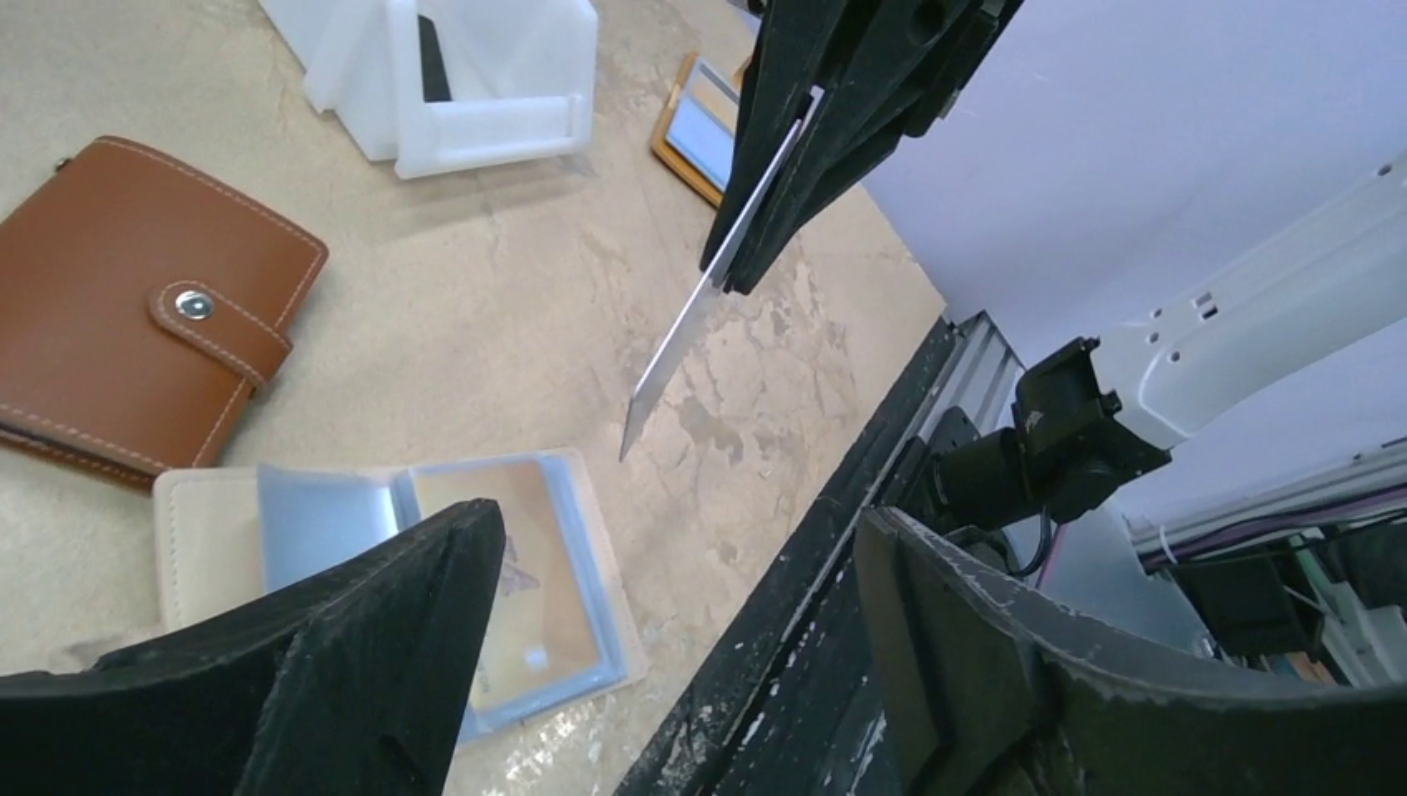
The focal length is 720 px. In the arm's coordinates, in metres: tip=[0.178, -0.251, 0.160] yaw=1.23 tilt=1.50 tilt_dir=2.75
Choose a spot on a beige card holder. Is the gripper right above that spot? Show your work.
Beige card holder: at (208, 498)
Spot straight below the gripper: (417, 681)
Error right in the picture ≈ -0.079 m
Error up in the picture ≈ 0.038 m
Picture right, in the arm's axes = (cos(yaw), sin(yaw)) = (cos(1.23), sin(1.23)) = (0.334, 0.942)
Picture up, in the arm's axes = (-sin(yaw), cos(yaw)) = (-0.942, 0.334)
Move = error right × picture right + error up × picture up = -0.079 × (0.334, 0.942) + 0.038 × (-0.942, 0.334) = (-0.062, -0.062) m
New position = tip + move = (0.178, -0.251) + (-0.062, -0.062) = (0.116, -0.313) m
Distance to move = √((-0.062)² + (-0.062)²) = 0.088 m
Lined up (within 0.02 m)? 0.088 ≥ 0.02, so no
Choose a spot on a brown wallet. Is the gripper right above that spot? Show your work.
Brown wallet: at (158, 272)
Spot straight below the gripper: (417, 681)
Error right in the picture ≈ -0.119 m
Error up in the picture ≈ 0.098 m
Picture right, in the arm's axes = (cos(yaw), sin(yaw)) = (cos(1.23), sin(1.23)) = (0.334, 0.942)
Picture up, in the arm's axes = (-sin(yaw), cos(yaw)) = (-0.942, 0.334)
Move = error right × picture right + error up × picture up = -0.119 × (0.334, 0.942) + 0.098 × (-0.942, 0.334) = (-0.132, -0.079) m
New position = tip + move = (0.178, -0.251) + (-0.132, -0.079) = (0.046, -0.330) m
Distance to move = √((-0.132)² + (-0.079)²) = 0.154 m
Lined up (within 0.02 m)? 0.154 ≥ 0.02, so no
